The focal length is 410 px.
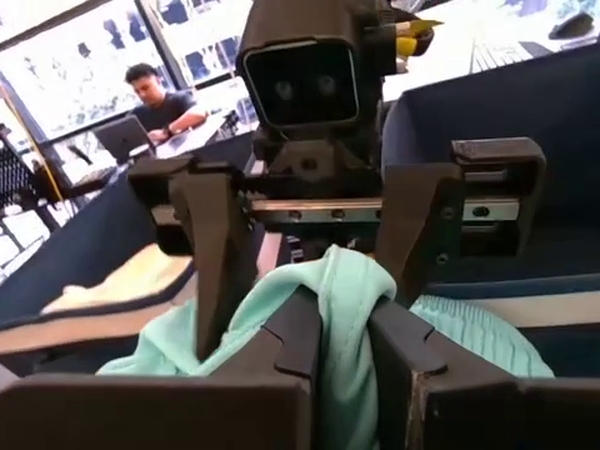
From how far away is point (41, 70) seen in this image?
3.459 metres

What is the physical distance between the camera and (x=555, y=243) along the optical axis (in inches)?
23.21

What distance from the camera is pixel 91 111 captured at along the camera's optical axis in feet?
11.879

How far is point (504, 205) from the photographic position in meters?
0.162

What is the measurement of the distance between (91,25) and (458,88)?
3.669 metres

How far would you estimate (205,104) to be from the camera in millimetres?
2831

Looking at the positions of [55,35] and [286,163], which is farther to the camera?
[55,35]

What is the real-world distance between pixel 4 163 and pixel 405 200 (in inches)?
107.10

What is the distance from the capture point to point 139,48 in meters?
3.342

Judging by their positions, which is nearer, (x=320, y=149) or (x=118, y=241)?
(x=320, y=149)

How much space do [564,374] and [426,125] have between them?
39.1cm

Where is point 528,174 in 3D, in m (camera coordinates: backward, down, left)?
(-0.157, -0.019, -0.087)

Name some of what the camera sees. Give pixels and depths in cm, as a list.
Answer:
- turquoise garment (350, 278): 9.0 cm

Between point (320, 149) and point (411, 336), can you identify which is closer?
point (411, 336)

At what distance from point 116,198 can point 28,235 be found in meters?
4.443

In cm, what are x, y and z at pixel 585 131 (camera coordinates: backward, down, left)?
(-53.4, -12.1, -37.2)

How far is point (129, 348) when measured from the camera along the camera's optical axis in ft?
1.204

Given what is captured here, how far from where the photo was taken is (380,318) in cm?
8.0
